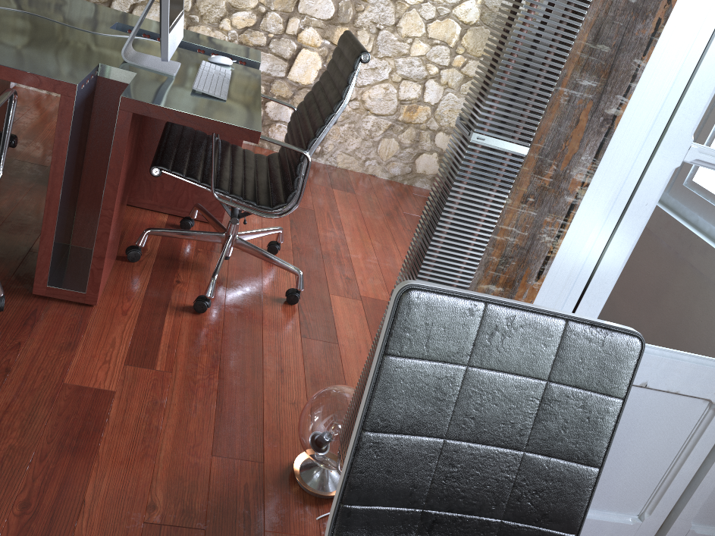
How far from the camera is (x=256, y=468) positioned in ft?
6.07

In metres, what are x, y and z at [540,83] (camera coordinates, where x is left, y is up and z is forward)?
(-0.32, 0.33, 1.17)

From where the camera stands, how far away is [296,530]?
1.72m

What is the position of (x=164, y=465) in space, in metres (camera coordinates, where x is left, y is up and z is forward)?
(0.50, -0.51, 1.76)

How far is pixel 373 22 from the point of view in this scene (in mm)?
3936

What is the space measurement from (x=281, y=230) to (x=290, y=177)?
0.51 meters

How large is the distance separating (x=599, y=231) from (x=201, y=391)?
4.16 ft

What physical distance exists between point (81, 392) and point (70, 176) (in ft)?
2.27

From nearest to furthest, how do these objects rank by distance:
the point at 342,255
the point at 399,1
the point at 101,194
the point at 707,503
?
the point at 707,503, the point at 101,194, the point at 342,255, the point at 399,1

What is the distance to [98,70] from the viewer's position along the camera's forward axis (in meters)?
2.16

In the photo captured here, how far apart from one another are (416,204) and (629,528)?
2632 millimetres

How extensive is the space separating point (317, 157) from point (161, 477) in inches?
112

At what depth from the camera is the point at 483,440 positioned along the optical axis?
42.7 inches

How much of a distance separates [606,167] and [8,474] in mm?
1491

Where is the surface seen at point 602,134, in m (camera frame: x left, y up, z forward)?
(-0.45, 0.25, 1.24)

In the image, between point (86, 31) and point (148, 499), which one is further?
point (86, 31)

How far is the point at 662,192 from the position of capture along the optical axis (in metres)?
1.34

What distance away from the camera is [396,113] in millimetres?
4227

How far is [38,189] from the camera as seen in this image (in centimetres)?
284

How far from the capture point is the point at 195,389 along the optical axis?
205 centimetres

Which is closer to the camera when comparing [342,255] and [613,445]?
[613,445]

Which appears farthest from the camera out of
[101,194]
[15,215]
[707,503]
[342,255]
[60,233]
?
[342,255]

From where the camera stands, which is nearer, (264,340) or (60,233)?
(60,233)
